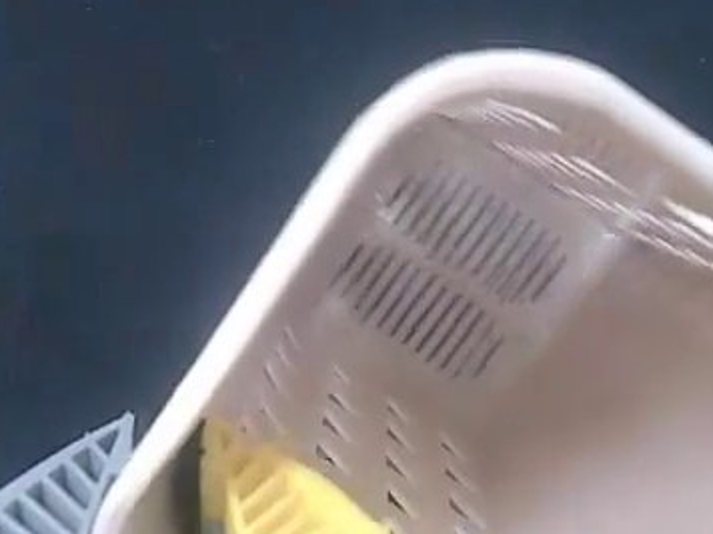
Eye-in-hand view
Seen from the camera, the point at x=285, y=13 lies at a depth of twenty-five centimetres.
Relative to the camera, the point at x=185, y=339 sits at a depth of twenty-four centimetres.
Measured point to point, the point at x=109, y=83 and the point at x=185, y=339 are seven centimetres apart.
The range from the camera to the point at x=343, y=527 is eleven centimetres.
Looking through the camera, the point at x=109, y=83 is about twenty-four centimetres away.
The straight-line distance between the point at x=263, y=3 and the point at x=99, y=249 is eight centimetres.
